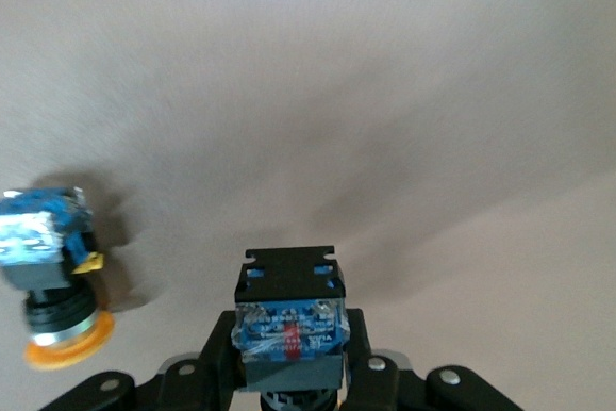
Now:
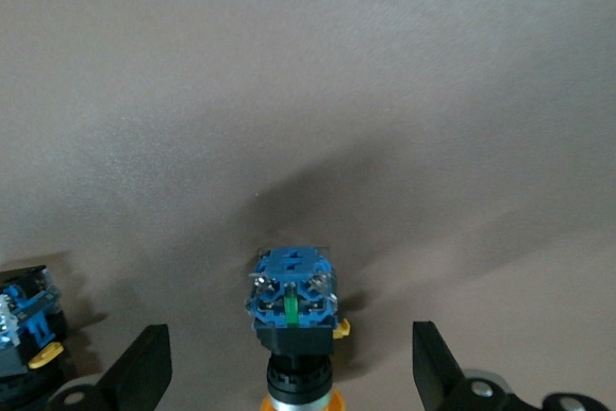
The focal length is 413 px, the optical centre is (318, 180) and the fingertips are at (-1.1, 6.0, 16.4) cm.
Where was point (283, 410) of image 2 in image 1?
[43, 339]
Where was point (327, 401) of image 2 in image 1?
[88, 326]
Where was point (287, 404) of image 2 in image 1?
[45, 333]
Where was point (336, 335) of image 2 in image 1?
[83, 270]
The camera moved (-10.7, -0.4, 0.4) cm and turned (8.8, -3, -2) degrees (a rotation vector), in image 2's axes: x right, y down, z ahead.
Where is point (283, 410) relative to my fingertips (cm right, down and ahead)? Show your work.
Same point in image 1: (43, 339)
Lens distortion: small
Without the rotation = (43, 339) rotated by (-8.8, 3, 2) degrees = (48, 400)
Parallax in x = 48 - 283 = -235 px
Pixels from centre = 48 - 318 = -270 px
Depth = (focal length * move right - pixels from centre * move ahead) / parallax = (413 * (-10.7) - (-270) * 0.4) / (-235) = (-4419.1 - (-108)) / (-235) = -4311.1 / (-235) = 18.3 cm
Right of the camera = (x - centre x) * depth / focal length = (283 - 318) * 18.3 / 413 = -1.6 cm
Down from the camera = (y - centre y) * depth / focal length = (410 - 180) * 18.3 / 413 = 10.2 cm
Offset = (right, down, depth) - fingertips = (-1.6, 10.2, 18.3) - (-1.1, 6.0, 16.4) = (-0.5, 4.2, 1.9) cm
Between the fingers? no
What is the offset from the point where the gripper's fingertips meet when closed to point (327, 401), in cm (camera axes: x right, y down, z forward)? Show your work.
Same point in image 1: (88, 326)
Lens distortion: small
Without the rotation = (88, 326) rotated by (-8.8, 3, 2) degrees = (95, 388)
Parallax in x = 95 - 327 = -232 px
Pixels from centre = 95 - 318 = -223 px
Depth = (focal length * move right - pixels from centre * move ahead) / parallax = (413 * (-10.7) - (-223) * 0.4) / (-232) = (-4419.1 - (-89.2)) / (-232) = -4329.9 / (-232) = 18.7 cm
Right of the camera = (x - centre x) * depth / focal length = (327 - 318) * 18.7 / 413 = 0.4 cm
Down from the camera = (y - centre y) * depth / focal length = (401 - 180) * 18.7 / 413 = 10.0 cm
Offset = (right, down, depth) - fingertips = (0.4, 10.0, 18.7) - (-1.1, 6.0, 16.4) = (1.5, 4.0, 2.3) cm
Between the fingers? no
